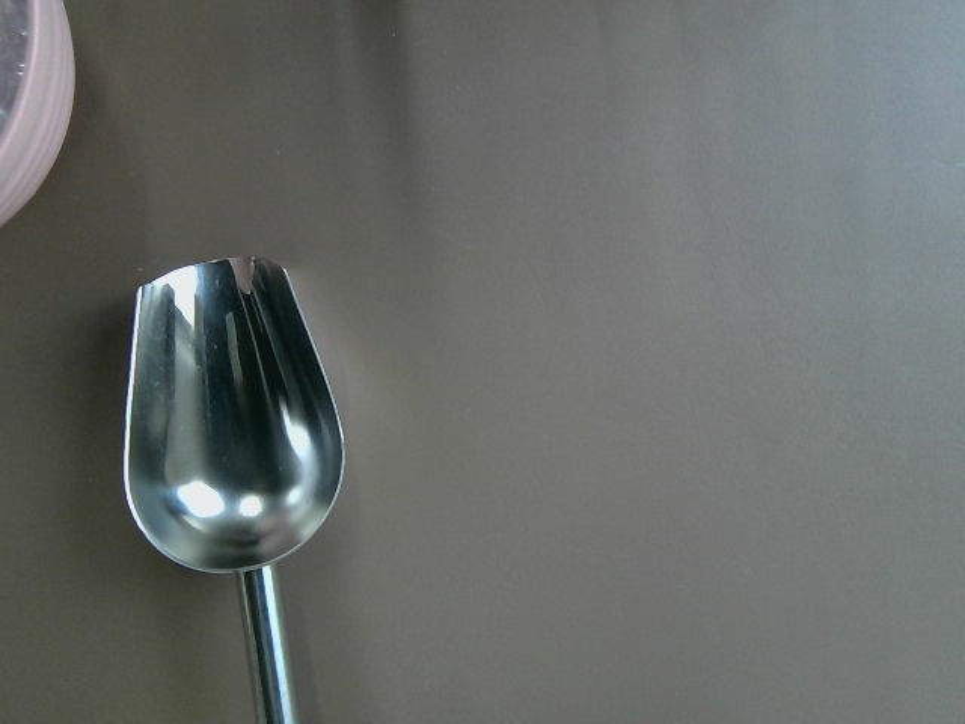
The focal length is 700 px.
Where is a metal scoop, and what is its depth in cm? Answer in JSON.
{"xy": [232, 421], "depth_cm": 32.3}
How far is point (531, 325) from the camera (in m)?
0.359
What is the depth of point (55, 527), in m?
0.343
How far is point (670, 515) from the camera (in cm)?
36.7
